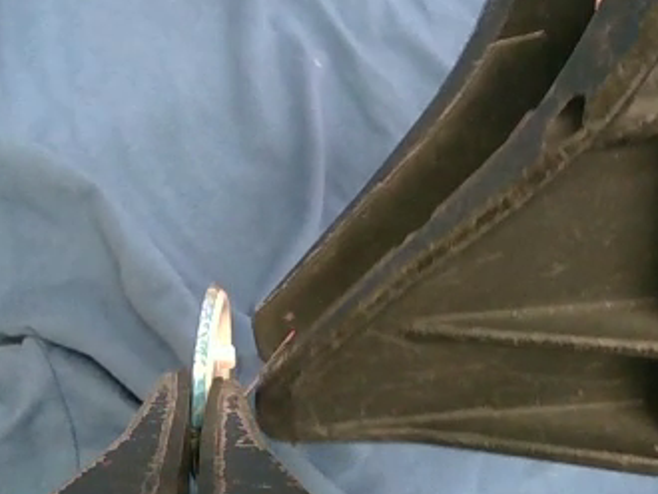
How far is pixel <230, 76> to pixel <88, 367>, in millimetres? About 163 millimetres.
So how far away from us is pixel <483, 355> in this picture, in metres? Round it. About 0.15 metres.
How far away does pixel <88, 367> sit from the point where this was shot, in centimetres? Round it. About 25 centimetres.
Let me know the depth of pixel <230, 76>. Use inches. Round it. About 14 inches.
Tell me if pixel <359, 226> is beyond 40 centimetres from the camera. No.
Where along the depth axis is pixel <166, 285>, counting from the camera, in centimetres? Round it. About 26 centimetres.
